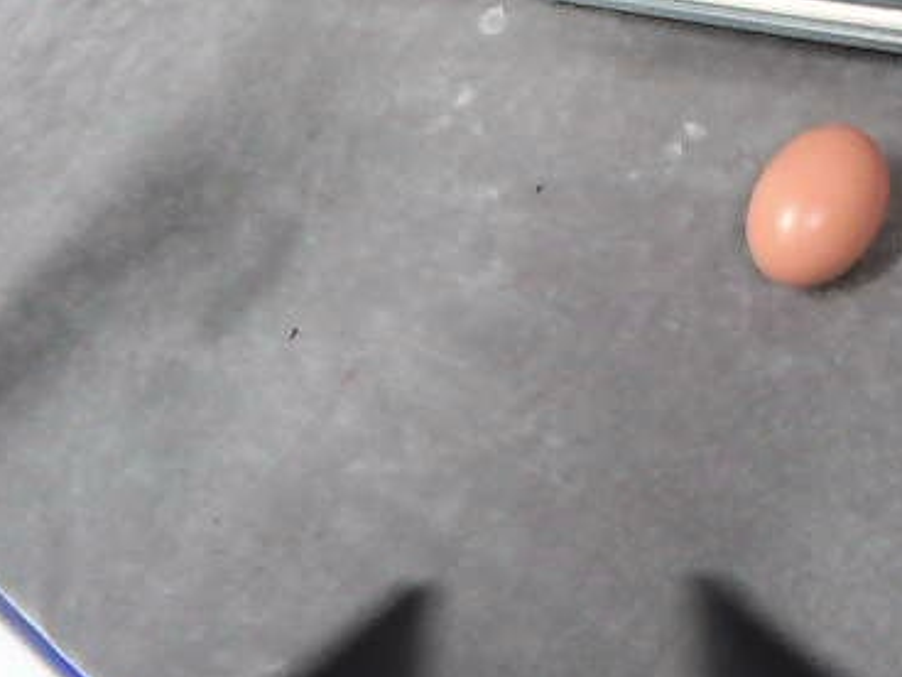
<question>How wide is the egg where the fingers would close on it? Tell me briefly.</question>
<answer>Approximately 4.4cm.</answer>
